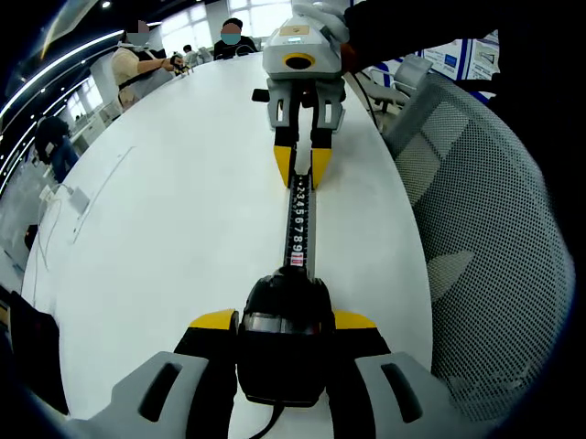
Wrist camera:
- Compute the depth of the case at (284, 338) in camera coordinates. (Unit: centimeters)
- ~7.6 centimeters
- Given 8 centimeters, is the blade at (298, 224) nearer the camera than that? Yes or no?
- no
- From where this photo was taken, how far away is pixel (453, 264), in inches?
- ~6.2 inches
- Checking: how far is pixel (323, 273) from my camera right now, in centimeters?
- ~17.2 centimeters
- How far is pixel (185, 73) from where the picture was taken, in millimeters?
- ~989 millimeters
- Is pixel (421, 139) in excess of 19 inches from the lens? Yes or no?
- no
